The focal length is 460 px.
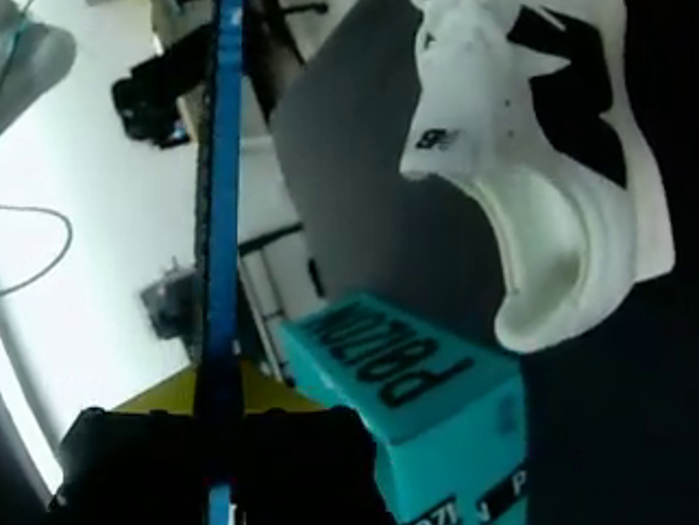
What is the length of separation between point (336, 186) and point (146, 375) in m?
2.895

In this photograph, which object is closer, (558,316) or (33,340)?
(558,316)

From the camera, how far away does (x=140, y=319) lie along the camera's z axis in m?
3.007

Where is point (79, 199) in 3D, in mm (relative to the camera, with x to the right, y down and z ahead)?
(-1855, -408, 2771)

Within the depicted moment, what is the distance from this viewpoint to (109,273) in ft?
9.523

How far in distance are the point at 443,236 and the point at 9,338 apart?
342.7cm

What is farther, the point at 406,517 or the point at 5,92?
the point at 5,92

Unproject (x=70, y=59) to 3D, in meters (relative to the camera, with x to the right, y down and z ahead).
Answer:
(-0.440, -0.326, 0.590)

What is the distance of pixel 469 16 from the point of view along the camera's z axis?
21.1 centimetres

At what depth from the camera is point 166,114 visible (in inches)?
107.65

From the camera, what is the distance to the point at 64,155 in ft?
8.846

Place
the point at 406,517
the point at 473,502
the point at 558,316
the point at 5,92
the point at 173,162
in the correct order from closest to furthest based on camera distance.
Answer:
the point at 558,316 → the point at 406,517 → the point at 473,502 → the point at 5,92 → the point at 173,162

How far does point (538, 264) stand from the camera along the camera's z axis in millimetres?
275

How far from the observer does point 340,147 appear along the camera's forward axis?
25.90 inches

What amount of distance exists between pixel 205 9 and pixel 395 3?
9.770ft

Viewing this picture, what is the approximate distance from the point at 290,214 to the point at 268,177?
0.314m

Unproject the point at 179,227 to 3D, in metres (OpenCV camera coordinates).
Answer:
(-1.174, -0.232, 3.037)

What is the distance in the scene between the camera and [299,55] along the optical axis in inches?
95.59

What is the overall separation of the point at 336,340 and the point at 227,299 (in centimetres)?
54.9

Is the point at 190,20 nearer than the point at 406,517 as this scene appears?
No

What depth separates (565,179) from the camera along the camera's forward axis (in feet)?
0.685

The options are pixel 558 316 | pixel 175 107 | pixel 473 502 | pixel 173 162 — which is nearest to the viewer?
pixel 558 316

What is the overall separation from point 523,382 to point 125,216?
3029 mm
